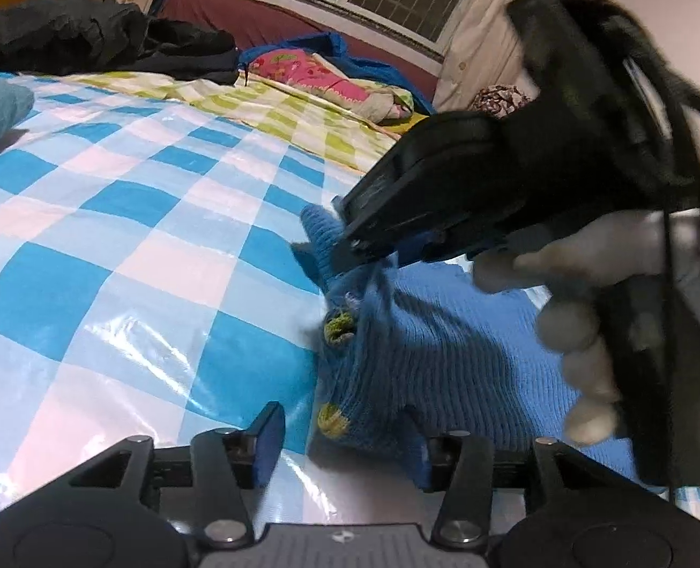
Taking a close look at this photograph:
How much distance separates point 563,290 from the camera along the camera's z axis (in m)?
0.129

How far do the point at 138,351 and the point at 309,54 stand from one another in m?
1.916

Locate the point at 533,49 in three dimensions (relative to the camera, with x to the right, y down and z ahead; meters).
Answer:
(0.059, -0.078, 0.104)

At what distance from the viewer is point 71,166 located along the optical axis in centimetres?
24.8

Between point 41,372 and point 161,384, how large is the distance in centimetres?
5.3

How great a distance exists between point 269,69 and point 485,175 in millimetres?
1848

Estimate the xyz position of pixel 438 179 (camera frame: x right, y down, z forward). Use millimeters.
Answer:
(30, -36, 131)

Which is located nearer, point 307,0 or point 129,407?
point 129,407

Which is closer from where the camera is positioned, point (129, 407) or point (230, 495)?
point (230, 495)

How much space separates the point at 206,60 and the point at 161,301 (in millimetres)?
810

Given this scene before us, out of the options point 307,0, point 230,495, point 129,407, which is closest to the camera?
point 230,495

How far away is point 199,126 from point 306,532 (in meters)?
0.493

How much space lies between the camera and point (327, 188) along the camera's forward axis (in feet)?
1.501

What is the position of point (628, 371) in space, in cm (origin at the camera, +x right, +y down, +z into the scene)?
(9.2, 2.6, 10.5)

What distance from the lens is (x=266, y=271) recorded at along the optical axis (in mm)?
245

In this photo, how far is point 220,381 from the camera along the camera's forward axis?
0.527 ft

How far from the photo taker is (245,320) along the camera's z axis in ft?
0.639

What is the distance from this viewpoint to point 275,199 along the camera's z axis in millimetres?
358

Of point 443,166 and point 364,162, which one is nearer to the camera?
point 443,166

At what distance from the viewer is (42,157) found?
242mm

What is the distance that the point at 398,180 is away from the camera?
0.468 feet

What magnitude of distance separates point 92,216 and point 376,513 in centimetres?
22.9

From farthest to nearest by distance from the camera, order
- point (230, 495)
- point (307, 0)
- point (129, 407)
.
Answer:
point (307, 0), point (129, 407), point (230, 495)
